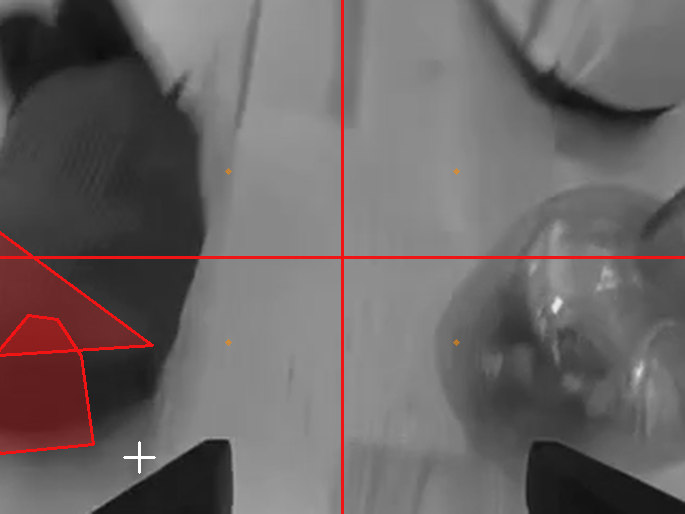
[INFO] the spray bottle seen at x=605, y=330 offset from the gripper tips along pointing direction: 8 centimetres
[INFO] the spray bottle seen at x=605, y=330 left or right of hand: right
